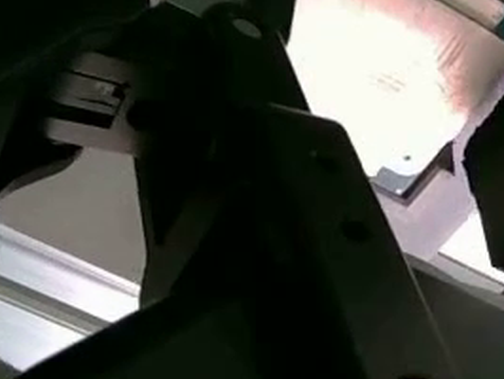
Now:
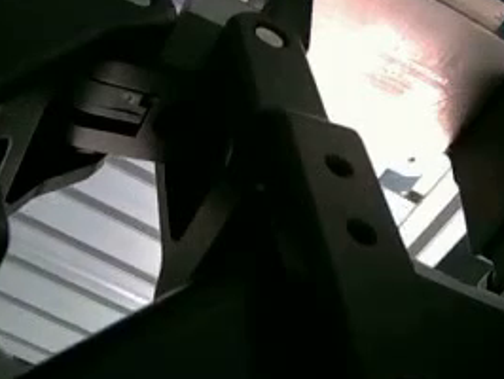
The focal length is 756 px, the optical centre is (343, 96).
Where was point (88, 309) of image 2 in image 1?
out of view
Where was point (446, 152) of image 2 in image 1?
moved
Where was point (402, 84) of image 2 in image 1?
moved
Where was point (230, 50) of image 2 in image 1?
on the gripper
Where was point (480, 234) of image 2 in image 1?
on the gripper
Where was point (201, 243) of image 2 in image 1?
on the gripper
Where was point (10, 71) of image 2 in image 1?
on the gripper
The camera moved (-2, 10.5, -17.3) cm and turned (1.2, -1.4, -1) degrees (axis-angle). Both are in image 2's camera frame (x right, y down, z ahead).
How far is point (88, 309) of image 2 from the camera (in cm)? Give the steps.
In image 1: out of view, so can't triangulate
Depth ~ 52.4 cm
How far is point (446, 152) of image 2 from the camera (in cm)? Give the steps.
In image 1: it moved, so can't triangulate
Depth ~ 15.8 cm
